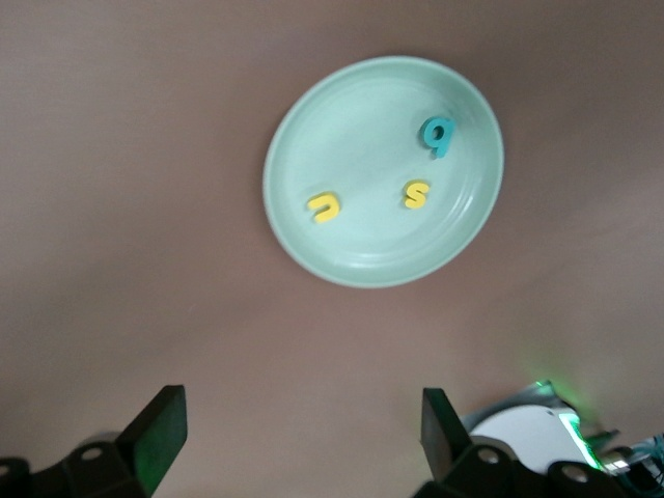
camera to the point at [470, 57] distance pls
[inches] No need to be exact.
The camera is 12 in from the point at [470, 57].
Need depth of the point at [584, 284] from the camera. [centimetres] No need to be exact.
Looks like 45 cm.
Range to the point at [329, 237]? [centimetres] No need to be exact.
It's about 37 cm away.
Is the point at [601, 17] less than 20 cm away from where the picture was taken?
No.
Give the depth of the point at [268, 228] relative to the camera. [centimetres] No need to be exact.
Maybe 36 cm.
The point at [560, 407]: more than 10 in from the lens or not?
Yes.
